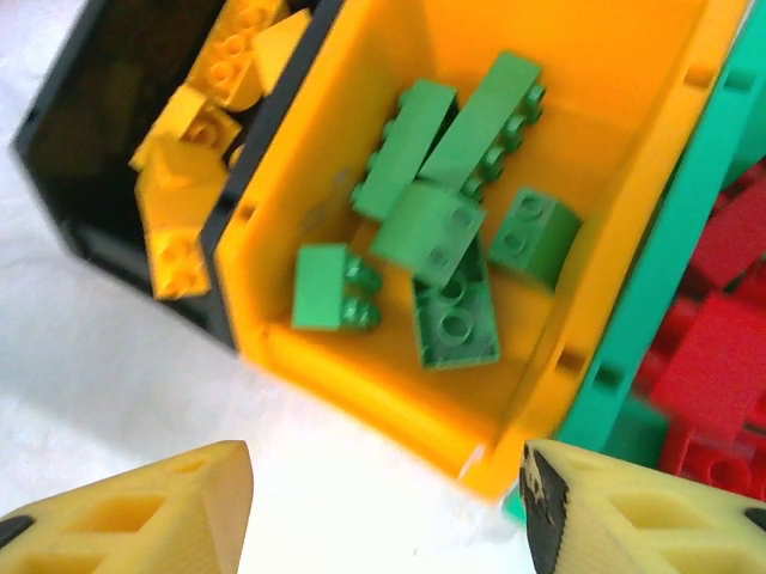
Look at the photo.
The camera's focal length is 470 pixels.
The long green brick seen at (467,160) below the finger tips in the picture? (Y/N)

N

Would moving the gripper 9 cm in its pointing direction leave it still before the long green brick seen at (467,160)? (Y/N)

Y

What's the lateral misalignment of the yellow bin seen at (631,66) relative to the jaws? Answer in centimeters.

9.2 cm to the right

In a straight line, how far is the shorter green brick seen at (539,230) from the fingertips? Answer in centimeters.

12.2 cm

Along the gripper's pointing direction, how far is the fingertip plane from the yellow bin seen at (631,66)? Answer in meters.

0.125 m

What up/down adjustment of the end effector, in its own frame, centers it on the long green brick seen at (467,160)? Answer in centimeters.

3.5 cm up

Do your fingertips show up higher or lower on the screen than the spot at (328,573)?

higher

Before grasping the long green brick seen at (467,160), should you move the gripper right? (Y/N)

Y

